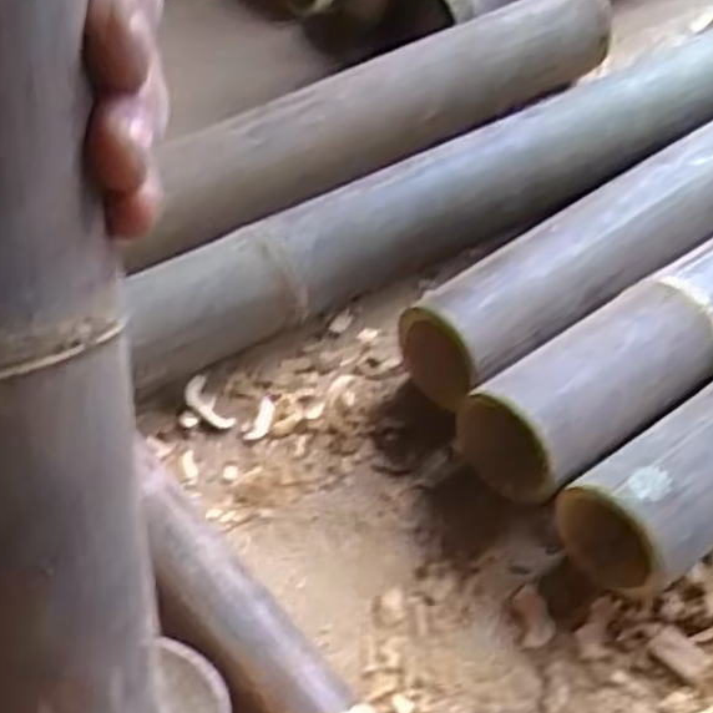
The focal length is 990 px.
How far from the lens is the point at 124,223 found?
0.655ft

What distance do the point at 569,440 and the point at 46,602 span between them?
360 millimetres

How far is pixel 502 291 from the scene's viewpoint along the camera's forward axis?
57.2 centimetres

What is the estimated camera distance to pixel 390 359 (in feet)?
2.063

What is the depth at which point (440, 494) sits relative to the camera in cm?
56.9

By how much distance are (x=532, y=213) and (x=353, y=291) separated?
123 millimetres

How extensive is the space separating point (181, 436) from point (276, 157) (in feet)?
0.633

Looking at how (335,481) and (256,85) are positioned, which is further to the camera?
(256,85)

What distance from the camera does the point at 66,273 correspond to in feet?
0.615

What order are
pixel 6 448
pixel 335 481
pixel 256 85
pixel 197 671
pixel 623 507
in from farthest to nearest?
pixel 256 85 > pixel 335 481 > pixel 623 507 > pixel 197 671 > pixel 6 448

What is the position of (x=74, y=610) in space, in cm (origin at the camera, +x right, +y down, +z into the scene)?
(-6.2, 5.6, 21.1)

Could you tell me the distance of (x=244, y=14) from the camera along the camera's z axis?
859mm

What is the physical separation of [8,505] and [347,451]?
399mm

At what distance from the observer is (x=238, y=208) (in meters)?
0.630

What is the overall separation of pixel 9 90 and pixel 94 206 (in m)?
0.029

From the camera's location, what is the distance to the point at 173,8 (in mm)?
871

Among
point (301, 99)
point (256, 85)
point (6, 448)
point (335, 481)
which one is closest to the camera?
point (6, 448)

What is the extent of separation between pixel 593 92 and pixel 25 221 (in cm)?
57.7

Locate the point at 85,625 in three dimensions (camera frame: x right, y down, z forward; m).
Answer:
(-0.061, 0.060, 0.214)

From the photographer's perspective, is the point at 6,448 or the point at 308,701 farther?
the point at 308,701

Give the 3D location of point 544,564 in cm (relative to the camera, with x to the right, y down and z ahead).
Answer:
(10.2, 11.4, 54.2)

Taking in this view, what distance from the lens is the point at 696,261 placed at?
1.944 ft

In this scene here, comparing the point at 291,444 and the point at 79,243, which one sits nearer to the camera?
the point at 79,243
